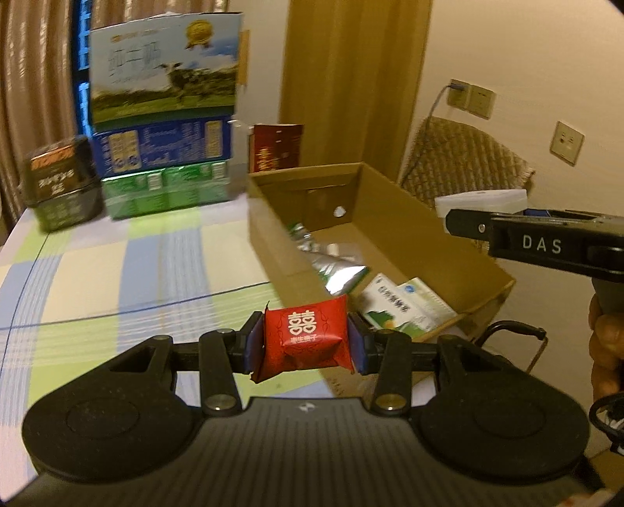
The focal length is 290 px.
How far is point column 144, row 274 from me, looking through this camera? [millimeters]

409 millimeters

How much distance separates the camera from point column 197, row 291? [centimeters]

39.8 centimeters

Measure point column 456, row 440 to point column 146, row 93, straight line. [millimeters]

557 millimeters

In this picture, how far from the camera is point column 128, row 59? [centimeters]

34.1 centimeters

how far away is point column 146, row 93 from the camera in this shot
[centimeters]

39.6 centimeters

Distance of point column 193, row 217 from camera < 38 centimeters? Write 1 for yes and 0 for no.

0

